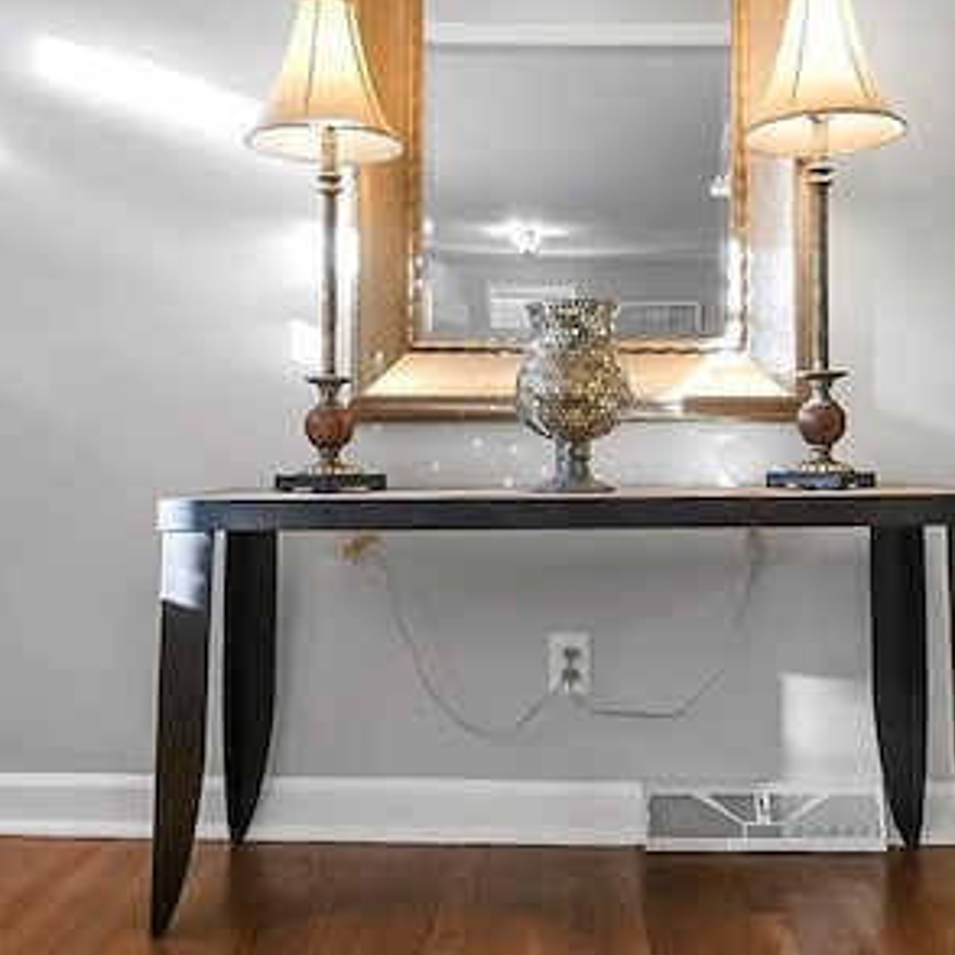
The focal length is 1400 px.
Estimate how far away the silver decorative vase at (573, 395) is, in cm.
224.2
